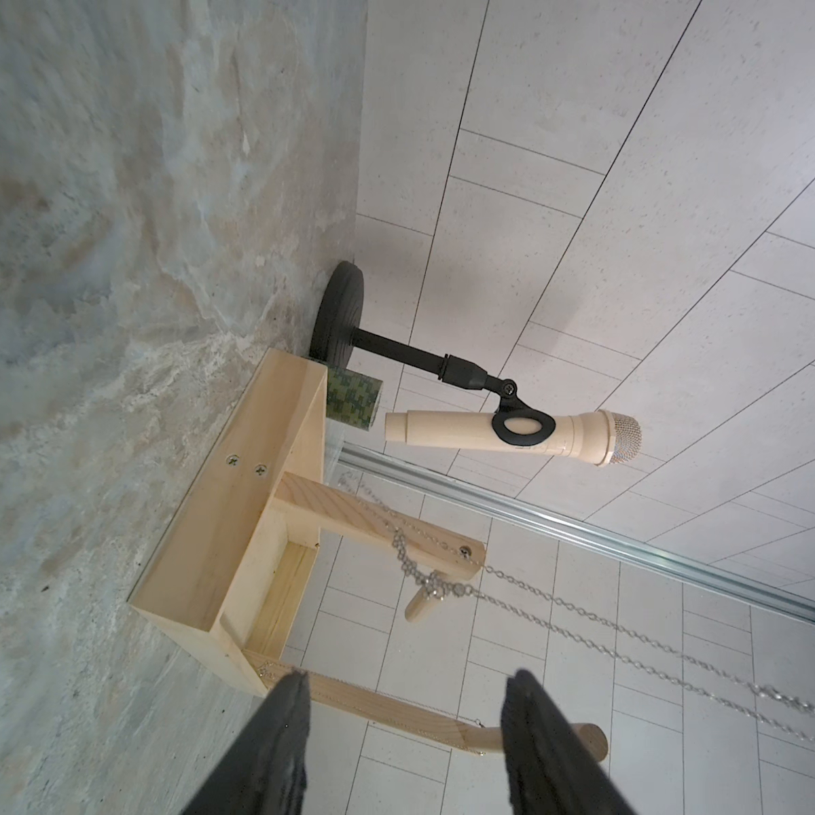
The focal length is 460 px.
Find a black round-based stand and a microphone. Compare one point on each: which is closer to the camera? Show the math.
Black round-based stand: pixel (341, 301), depth ≈ 35.7 cm
Microphone: pixel (600, 437), depth ≈ 39.8 cm
Compare the depths: 35.7 < 39.8
Closer to the camera: black round-based stand
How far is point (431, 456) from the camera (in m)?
0.77
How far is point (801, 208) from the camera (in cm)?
34.2
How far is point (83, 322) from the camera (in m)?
0.12
